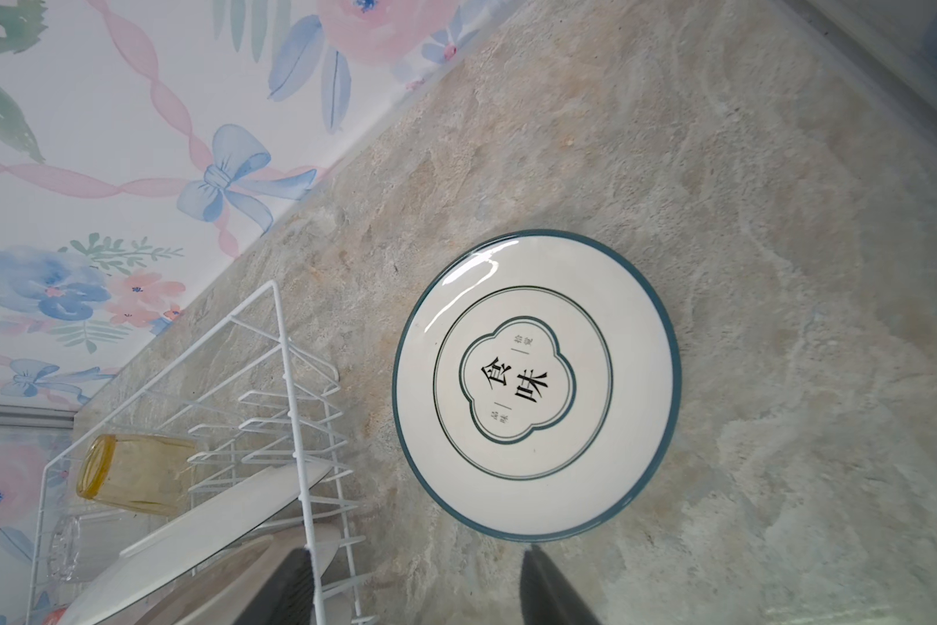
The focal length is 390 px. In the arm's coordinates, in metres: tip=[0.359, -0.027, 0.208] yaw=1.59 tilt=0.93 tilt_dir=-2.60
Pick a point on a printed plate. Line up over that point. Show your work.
Printed plate: at (536, 385)
Going straight down, the gripper lands at: (574, 513)
Offset right in the image: about -0.018 m
Offset up in the image: about 0.078 m
Image right, in the arm's axes = (cos(yaw), sin(yaw)) = (cos(1.59), sin(1.59)) = (-0.019, 1.000)
Image up, in the arm's axes = (-sin(yaw), cos(yaw)) = (-1.000, -0.019)
Move = offset right * image right + offset up * image up = -0.018 * (-0.019, 1.000) + 0.078 * (-1.000, -0.019) = (-0.078, -0.019) m
Goal = tip + move = (0.359, -0.027) + (-0.078, -0.019) = (0.281, -0.046) m
Distance to move = sqrt((-0.078)^2 + (-0.019)^2) = 0.080 m
Already lined up (within 0.02 m)? 0.080 >= 0.02, so no
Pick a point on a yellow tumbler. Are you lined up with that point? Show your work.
Yellow tumbler: at (136, 473)
Going straight down, the gripper lands at: (574, 513)
Offset right in the image: about -0.420 m
Offset up in the image: about 0.026 m
Image right, in the arm's axes = (cos(yaw), sin(yaw)) = (cos(1.59), sin(1.59)) = (-0.019, 1.000)
Image up, in the arm's axes = (-sin(yaw), cos(yaw)) = (-1.000, -0.019)
Move = offset right * image right + offset up * image up = -0.420 * (-0.019, 1.000) + 0.026 * (-1.000, -0.019) = (-0.018, -0.420) m
Goal = tip + move = (0.359, -0.027) + (-0.018, -0.420) = (0.341, -0.447) m
Distance to move = sqrt((-0.018)^2 + (-0.420)^2) = 0.420 m
Lined up (within 0.02 m)? 0.420 >= 0.02, so no
